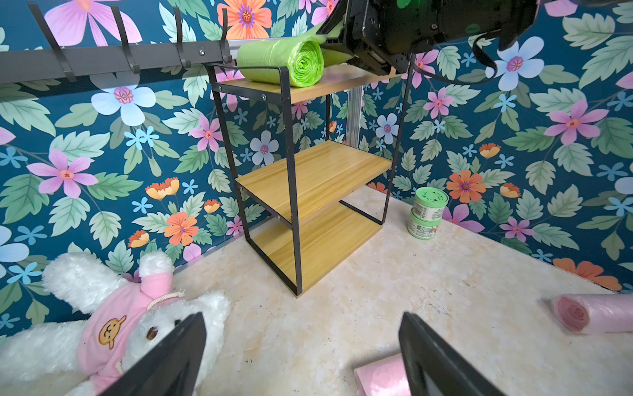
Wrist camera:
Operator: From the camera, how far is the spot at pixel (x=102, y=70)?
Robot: Maybe 0.319 metres.
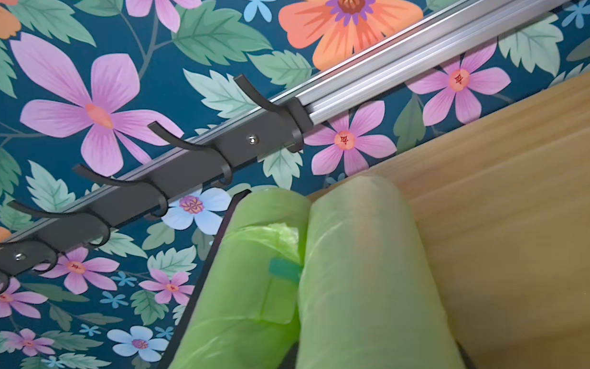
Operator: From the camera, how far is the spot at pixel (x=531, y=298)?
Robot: Maybe 0.108 metres.
